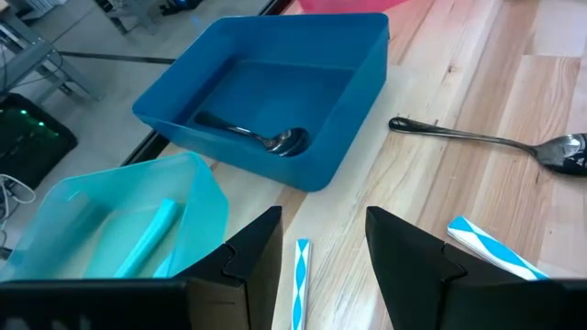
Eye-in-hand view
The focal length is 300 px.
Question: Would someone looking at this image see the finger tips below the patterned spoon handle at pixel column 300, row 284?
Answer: No.

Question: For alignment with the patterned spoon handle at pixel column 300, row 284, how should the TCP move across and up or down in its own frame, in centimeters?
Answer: Left: 0.8 centimeters and down: 10.6 centimeters.

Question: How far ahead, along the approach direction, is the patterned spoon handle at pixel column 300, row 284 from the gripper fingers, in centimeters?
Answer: Approximately 8.6 centimeters.

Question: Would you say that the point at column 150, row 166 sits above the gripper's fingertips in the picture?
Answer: Yes.

